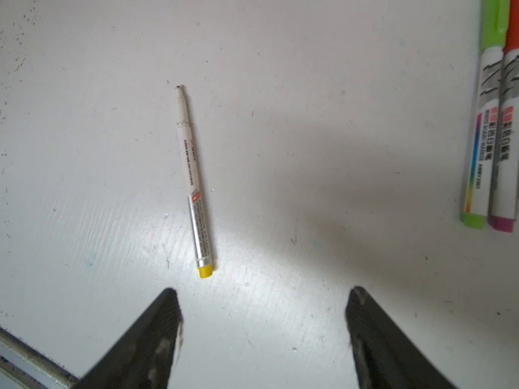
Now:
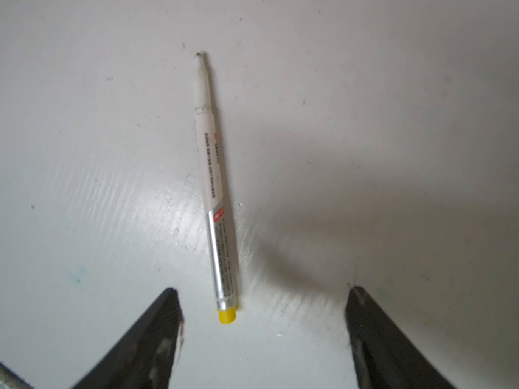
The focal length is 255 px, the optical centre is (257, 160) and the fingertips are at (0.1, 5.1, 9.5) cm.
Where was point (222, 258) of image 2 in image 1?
[199, 228]
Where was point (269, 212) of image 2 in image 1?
[233, 192]
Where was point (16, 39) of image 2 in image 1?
[42, 85]
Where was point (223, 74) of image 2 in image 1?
[196, 98]
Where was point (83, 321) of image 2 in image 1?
[94, 296]
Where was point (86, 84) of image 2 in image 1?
[95, 113]
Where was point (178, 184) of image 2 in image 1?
[166, 181]
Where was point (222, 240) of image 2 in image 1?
[199, 215]
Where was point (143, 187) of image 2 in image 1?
[140, 185]
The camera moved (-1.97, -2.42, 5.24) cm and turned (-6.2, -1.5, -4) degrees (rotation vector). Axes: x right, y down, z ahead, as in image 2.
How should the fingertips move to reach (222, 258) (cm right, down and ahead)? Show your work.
Match in image 1: (199, 228)
Lens distortion: small
With the camera's turn undone = (199, 228) rotated by (6.2, 1.5, 4) degrees = (204, 195)
Disparity in y = 195 − 258 = -63 px
Pixels from centre = 195 − 160 = 35 px
Depth = (focal length × move down − pixels from centre × move ahead) ÷ disparity = (255 × (-2.42) − 35 × 5.24) ÷ (-63) = (-617.1 − 183.4) ÷ (-63) = -800.5 ÷ (-63) = 12.7 cm
Right of the camera ≈ -1.8 cm
Down from the camera ≈ 4.6 cm
Offset = (right, down, depth) − fingertips = (-1.8, 4.6, 12.7) − (0.1, 5.1, 9.5) = (-1.9, -0.5, 3.2) cm
Between the fingers? no
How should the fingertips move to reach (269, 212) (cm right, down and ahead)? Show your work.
Match in image 1: (233, 192)
Lens distortion: small
With the camera's turn undone = (233, 192) rotated by (6.2, 1.5, 4) degrees = (239, 163)
Disparity in y = 163 − 212 = -49 px
Pixels from centre = 163 − 160 = 3 px
Depth = (focal length × move down − pixels from centre × move ahead) ÷ disparity = (255 × (-2.42) − 3 × 5.24) ÷ (-49) = (-617.1 − 15.72) ÷ (-49) = -632.82 ÷ (-49) = 12.9 cm
Right of the camera = (x − centre x) × depth ÷ focal length = (269 − 257) × 12.9 ÷ 255 = 0.6 cm
Down from the camera = (y − centre y) × depth ÷ focal length = (212 − 160) × 12.9 ÷ 255 = 2.6 cm
Offset = (right, down, depth) − fingertips = (0.6, 2.6, 12.9) − (0.1, 5.1, 9.5) = (0.5, -2.5, 3.4) cm
Between the fingers? no
